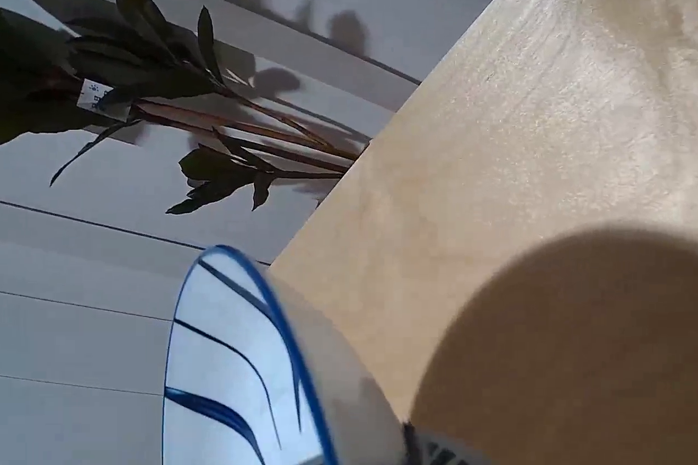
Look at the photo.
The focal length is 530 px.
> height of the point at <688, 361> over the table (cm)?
About 0.0 cm.
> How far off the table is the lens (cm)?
About 15.7 cm.
